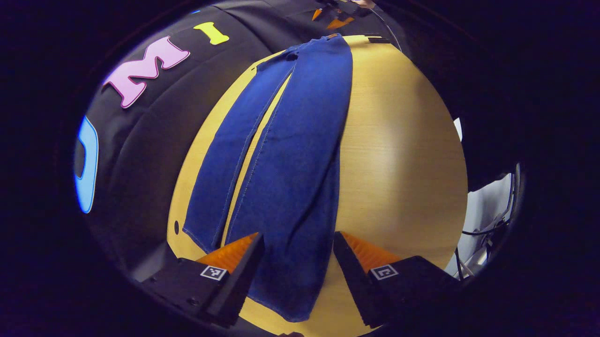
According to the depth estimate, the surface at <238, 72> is 0.617 m from the camera.
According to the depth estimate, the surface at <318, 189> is 0.173 m from the camera.
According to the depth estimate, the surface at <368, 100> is 0.189 m from the camera.
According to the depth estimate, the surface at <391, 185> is 0.138 m from the camera.
